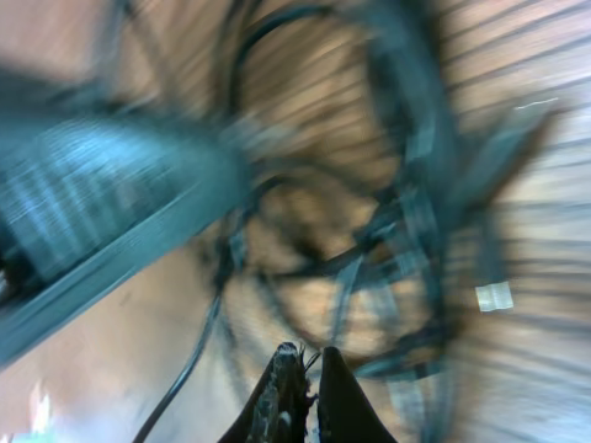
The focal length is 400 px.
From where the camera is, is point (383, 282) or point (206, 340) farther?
point (206, 340)

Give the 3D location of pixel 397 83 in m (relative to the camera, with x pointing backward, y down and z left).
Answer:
(-0.126, -0.044, -0.033)

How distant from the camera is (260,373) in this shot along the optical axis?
20.4cm

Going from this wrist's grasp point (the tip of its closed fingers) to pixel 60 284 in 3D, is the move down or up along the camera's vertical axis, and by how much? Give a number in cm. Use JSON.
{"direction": "up", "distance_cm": 2.1}

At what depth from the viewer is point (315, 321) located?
167mm

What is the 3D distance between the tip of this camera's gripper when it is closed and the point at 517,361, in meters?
0.058

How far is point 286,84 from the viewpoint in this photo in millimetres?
166

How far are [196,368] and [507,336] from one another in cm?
20.4

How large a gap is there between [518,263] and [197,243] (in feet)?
0.591

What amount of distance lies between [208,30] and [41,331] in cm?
16.7

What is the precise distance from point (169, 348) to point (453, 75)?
259 mm

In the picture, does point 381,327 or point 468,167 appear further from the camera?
point 381,327

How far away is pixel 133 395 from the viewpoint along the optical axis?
360 millimetres

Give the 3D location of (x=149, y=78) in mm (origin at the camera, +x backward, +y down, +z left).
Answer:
(-266, -94, 95)

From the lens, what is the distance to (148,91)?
27.0 centimetres

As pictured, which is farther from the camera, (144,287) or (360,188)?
(144,287)

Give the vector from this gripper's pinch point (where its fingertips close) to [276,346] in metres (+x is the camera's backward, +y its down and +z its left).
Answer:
(-0.096, 0.025, 0.014)

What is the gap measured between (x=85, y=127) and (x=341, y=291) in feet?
0.348

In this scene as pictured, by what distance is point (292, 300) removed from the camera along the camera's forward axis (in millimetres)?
178

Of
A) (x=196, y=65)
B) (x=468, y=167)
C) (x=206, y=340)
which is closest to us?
(x=468, y=167)

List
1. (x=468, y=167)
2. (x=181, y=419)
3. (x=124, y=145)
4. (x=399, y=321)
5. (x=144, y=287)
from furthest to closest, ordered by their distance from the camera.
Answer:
(x=144, y=287)
(x=181, y=419)
(x=399, y=321)
(x=468, y=167)
(x=124, y=145)

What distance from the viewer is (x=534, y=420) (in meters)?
0.105

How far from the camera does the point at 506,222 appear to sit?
10.5 cm

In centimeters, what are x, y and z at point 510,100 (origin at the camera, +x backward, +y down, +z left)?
(-10.1, -3.2, -5.6)

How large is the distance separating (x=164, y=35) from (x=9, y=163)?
197 millimetres

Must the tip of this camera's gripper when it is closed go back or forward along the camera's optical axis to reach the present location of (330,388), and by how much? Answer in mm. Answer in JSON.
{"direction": "back", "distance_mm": 24}

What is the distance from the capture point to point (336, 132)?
0.147 meters
